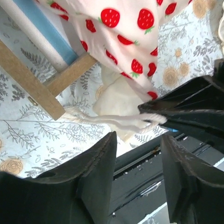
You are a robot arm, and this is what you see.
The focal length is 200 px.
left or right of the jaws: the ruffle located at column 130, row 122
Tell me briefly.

Left, as far as I can tell.

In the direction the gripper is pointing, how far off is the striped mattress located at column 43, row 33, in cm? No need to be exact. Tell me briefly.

10 centimeters in the pointing direction.

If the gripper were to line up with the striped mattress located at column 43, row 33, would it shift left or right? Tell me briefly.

My answer: left.

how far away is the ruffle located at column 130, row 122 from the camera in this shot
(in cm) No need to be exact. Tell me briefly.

It's 21 centimeters away.

